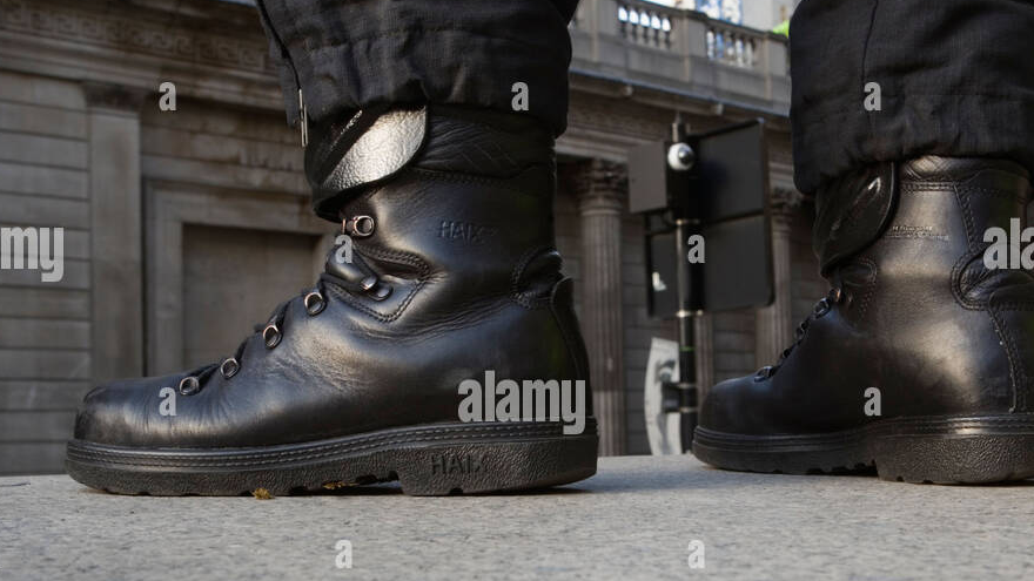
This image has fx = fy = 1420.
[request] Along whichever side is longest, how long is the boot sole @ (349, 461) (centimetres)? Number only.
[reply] 31.5
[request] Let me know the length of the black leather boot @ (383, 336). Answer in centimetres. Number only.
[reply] 31.5
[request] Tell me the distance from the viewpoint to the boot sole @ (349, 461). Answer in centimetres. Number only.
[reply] 84.6
